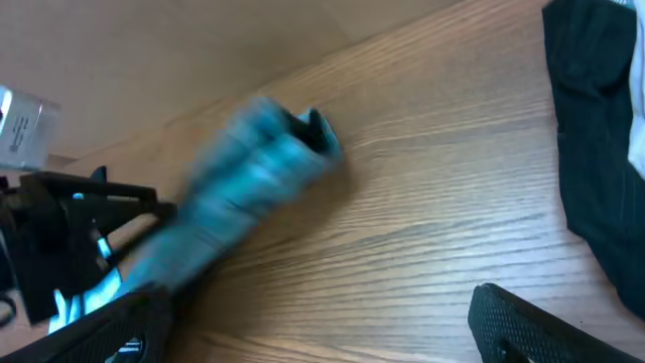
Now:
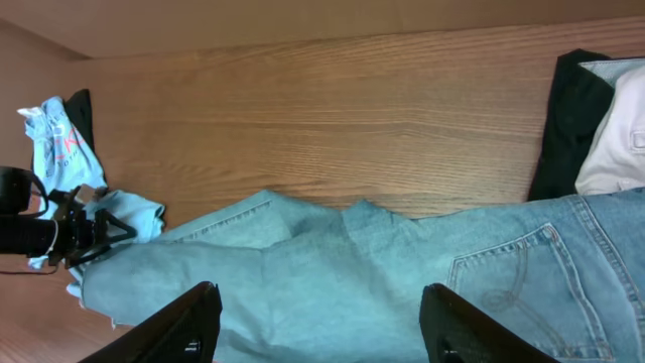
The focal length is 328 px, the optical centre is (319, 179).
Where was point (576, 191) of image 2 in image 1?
[633, 167]
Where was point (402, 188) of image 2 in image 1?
[386, 225]
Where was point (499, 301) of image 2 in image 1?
out of view
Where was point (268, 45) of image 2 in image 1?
[222, 101]
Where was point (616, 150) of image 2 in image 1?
out of view
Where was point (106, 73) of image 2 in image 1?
[87, 170]
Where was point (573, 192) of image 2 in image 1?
[628, 175]
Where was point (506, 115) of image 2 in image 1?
[496, 99]
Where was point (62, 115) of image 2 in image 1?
hidden
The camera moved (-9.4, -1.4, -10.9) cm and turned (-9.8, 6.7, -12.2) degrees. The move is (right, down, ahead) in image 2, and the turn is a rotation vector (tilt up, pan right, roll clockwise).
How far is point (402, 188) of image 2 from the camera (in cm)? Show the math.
Same point in image 1: (386, 225)
Lens distortion: small
With the camera's turn undone = (386, 225) rotated by (9.8, -6.7, 12.2) degrees = (341, 177)
Disparity in x = 341 - 402 = -61 px
Pixels from centre = 341 - 319 = 22 px
Depth = (focal length * move right - pixels from centre * move ahead) / disparity = (328 * (-9.4) - 22 * (-10.9)) / (-61) = (-3083.2 - (-239.8)) / (-61) = -2843.4 / (-61) = 46.6 cm
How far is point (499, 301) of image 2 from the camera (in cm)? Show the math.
Same point in image 1: out of view, so can't triangulate
Depth ~ 36.3 cm
